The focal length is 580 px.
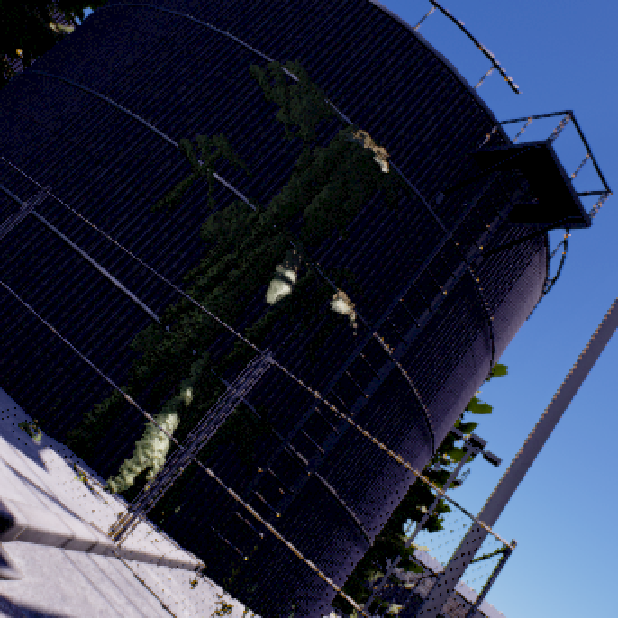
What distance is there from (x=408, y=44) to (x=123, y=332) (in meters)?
9.53

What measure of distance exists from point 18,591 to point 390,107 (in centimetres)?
1211

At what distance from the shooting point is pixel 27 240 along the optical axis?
11.0 metres

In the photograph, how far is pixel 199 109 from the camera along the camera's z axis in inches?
487

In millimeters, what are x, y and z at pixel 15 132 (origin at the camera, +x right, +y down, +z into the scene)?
(-6862, -4149, 12454)

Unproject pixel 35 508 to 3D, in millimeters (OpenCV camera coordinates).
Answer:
(-2611, 1887, 5343)

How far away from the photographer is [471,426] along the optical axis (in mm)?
29118

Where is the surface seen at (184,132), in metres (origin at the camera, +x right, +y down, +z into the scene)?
(-2.73, -3.90, 12.14)

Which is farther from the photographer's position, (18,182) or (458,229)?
(458,229)

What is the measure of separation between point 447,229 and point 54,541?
440 inches

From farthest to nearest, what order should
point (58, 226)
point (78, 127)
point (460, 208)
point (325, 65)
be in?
point (460, 208), point (325, 65), point (78, 127), point (58, 226)

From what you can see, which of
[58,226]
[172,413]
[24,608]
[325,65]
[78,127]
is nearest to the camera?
[24,608]

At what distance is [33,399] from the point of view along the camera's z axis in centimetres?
1021

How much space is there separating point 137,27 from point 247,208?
20.1 ft

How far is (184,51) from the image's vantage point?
13019 mm

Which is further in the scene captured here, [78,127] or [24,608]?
[78,127]

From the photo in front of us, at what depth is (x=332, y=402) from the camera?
12820 millimetres

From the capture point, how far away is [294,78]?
42.3 feet

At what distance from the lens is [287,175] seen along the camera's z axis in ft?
40.6

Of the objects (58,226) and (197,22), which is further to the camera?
(197,22)

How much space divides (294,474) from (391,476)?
3595mm

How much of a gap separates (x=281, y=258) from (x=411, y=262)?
10.9ft

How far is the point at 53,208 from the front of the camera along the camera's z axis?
37.1 feet
